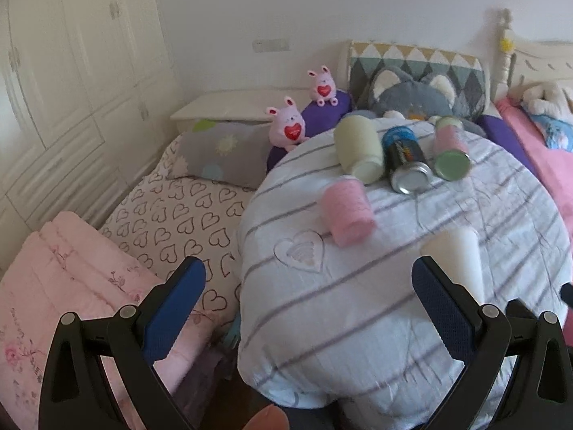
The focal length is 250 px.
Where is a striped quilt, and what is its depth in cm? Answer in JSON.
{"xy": [336, 324], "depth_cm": 23.3}
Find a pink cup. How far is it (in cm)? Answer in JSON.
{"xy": [347, 213], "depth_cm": 28.9}
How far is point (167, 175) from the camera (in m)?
1.25
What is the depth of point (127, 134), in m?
1.46
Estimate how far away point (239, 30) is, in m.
1.32
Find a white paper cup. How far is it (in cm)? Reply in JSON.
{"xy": [453, 249], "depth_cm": 21.8}
